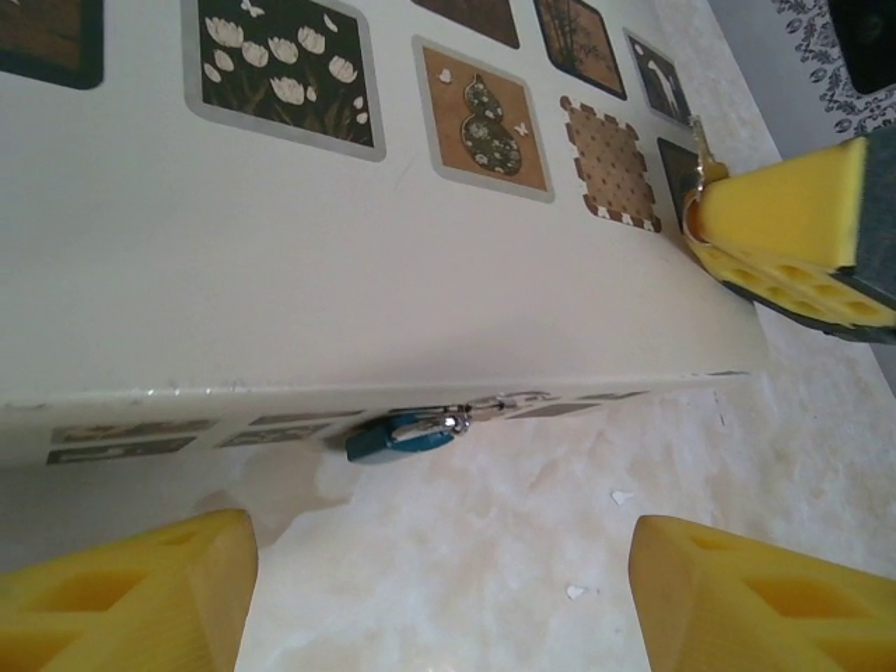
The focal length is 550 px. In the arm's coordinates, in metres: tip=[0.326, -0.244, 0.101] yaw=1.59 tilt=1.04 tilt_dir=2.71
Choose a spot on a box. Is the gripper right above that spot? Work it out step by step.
Box: pixel (312, 217)
Spot straight below the gripper: (265, 562)
Error right in the image ~ -0.030 m (measured in the arm's xy plane; from this camera angle, the point appears right of the landing spot)
Error up in the image ~ 0.054 m
Image right, in the arm's axes = (cos(yaw), sin(yaw)) = (cos(1.59), sin(1.59)) = (-0.019, 1.000)
Image up, in the arm's axes = (-sin(yaw), cos(yaw)) = (-1.000, -0.019)
Move = error right * image right + error up * image up = -0.030 * (-0.019, 1.000) + 0.054 * (-1.000, -0.019) = (-0.053, -0.031) m
Goal = tip + move = (0.326, -0.244) + (-0.053, -0.031) = (0.273, -0.275) m
Length of the move = sqrt((-0.053)**2 + (-0.031)**2) = 0.061 m
Lined up (within 0.02 m)? 0.061 >= 0.02, so no
